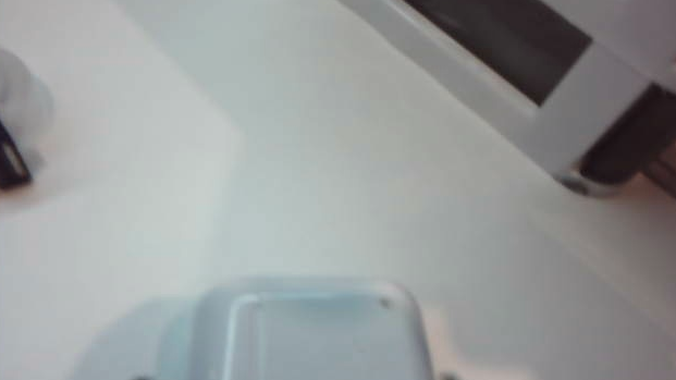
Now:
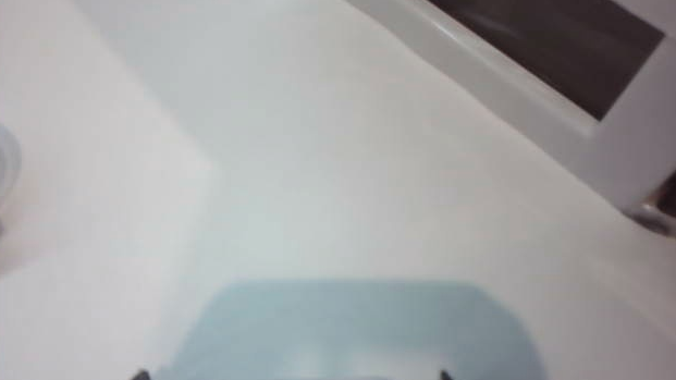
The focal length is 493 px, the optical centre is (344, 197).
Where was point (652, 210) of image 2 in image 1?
[576, 175]
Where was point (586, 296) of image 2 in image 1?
[528, 237]
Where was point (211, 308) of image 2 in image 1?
[235, 233]
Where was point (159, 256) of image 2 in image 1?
[187, 190]
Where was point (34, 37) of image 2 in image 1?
[56, 1]
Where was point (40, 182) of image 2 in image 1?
[75, 124]
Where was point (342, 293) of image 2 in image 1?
[342, 226]
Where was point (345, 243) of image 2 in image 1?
[343, 189]
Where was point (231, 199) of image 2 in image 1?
[246, 150]
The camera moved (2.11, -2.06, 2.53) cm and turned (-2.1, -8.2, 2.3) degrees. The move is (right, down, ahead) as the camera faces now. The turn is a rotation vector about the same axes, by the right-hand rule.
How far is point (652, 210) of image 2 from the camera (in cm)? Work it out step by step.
Match in image 1: (576, 175)
Lens distortion: small
Corrected for the turn = (576, 175) rotated by (2.1, 8.2, -2.3) degrees = (668, 143)
Shift in y = 143 - 210 = -67 px
Pixels from centre = 143 - 197 = -54 px
Depth = (focal length * move down - pixels from centre * move ahead) / shift = (493 * (-2.06) - (-54) * 2.53) / (-67) = (-1015.58 - (-136.62)) / (-67) = -878.96 / (-67) = 13.1 cm
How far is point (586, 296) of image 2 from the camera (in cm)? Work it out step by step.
Match in image 1: (528, 237)
Lens distortion: small
Corrected for the turn = (528, 237) rotated by (2.1, 8.2, -2.3) degrees = (614, 212)
Shift in y = 212 - 296 = -84 px
Pixels from centre = 212 - 197 = 15 px
Depth = (focal length * move down - pixels from centre * move ahead) / shift = (493 * (-2.06) - 15 * 2.53) / (-84) = (-1015.58 - 37.95) / (-84) = -1053.53 / (-84) = 12.5 cm
